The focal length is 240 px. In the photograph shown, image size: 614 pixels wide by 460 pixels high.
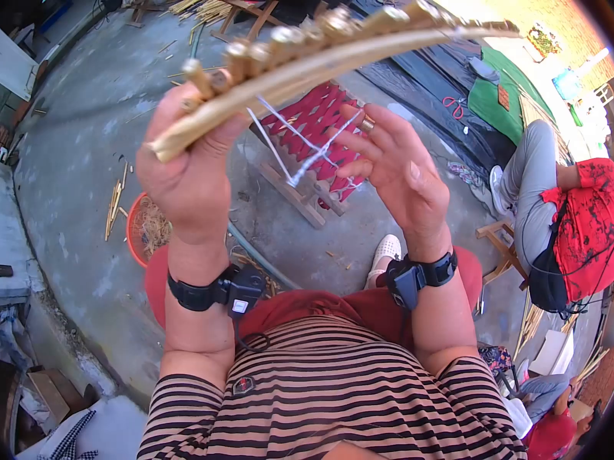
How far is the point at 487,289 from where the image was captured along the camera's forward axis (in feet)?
2.748

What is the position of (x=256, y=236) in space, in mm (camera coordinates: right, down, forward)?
(-160, 21, 739)

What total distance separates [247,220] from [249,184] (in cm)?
12.2

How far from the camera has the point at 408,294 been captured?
0.840 ft

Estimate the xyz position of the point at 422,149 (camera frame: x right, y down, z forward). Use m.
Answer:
(0.113, -0.077, 0.199)

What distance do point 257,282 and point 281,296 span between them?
23.2 centimetres

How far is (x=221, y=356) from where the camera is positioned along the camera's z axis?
26.2 cm

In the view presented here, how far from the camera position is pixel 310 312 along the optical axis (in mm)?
438

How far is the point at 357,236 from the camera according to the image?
30.65 inches

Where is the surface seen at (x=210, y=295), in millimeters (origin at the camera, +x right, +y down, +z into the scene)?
(-96, 66, 215)

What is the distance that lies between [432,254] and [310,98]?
431 millimetres

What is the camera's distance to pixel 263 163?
0.754m

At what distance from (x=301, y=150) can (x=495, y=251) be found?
100.1 cm

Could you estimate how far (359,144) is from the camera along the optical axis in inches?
8.90

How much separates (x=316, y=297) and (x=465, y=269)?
0.286 m

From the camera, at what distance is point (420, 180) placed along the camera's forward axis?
7.02 inches

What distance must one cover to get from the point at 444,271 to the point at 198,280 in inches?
10.42

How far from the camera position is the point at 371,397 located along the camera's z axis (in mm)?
184
